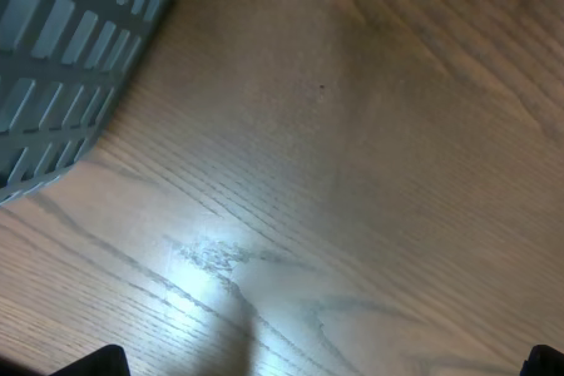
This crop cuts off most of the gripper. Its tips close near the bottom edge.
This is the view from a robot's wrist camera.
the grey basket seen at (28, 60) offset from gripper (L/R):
5 inches left.
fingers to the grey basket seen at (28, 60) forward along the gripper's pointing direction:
4 inches.
